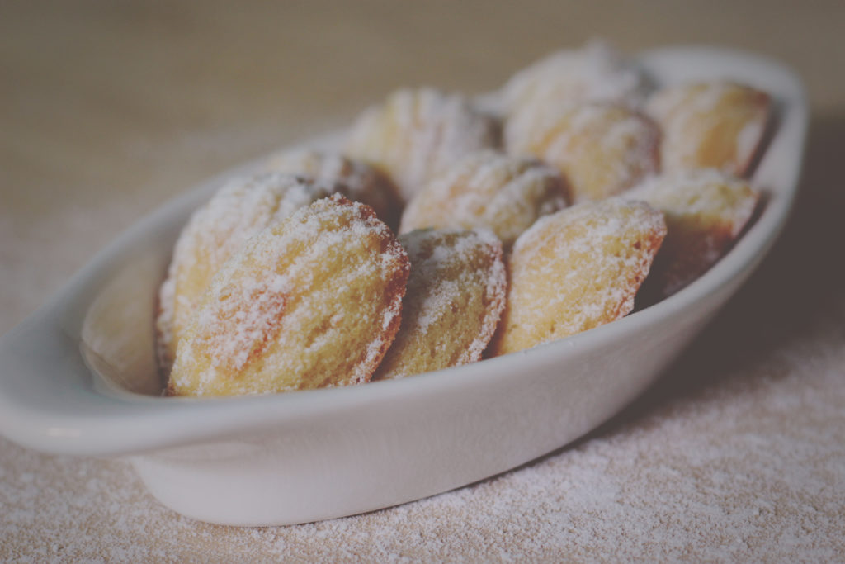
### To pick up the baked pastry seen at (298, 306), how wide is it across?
0.043 m

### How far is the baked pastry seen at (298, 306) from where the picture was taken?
0.291 m

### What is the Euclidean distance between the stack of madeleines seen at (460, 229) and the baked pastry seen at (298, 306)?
0.061 m

